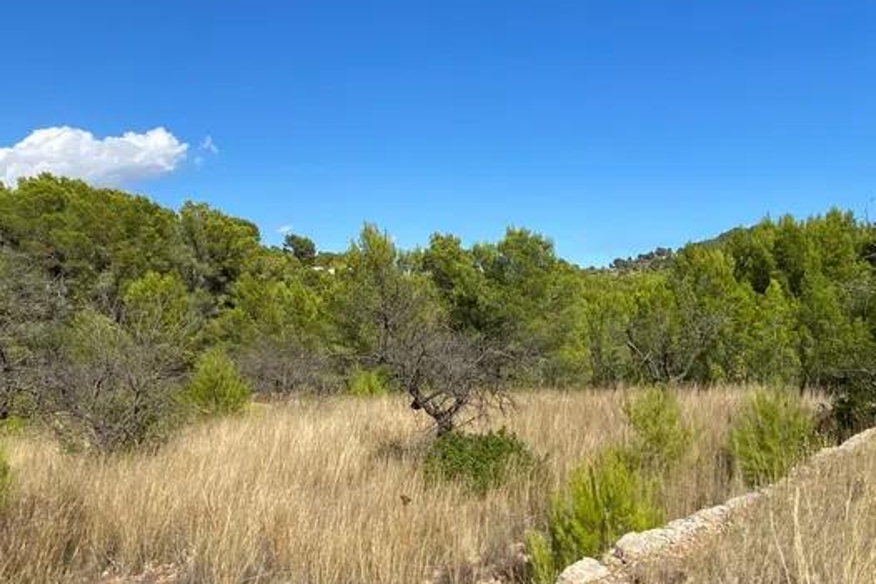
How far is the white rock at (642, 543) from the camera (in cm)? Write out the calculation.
Endpoints: (614, 553), (669, 537)
Real size ~ 31.8 cm
Size in the image = sqrt((669 - 614)**2 + (553 - 537)**2) = 57 px
Focal length ~ 700 px
Distance = focal length * real size / size in the image = 700 * 31.8 / 57 = 390.5 cm
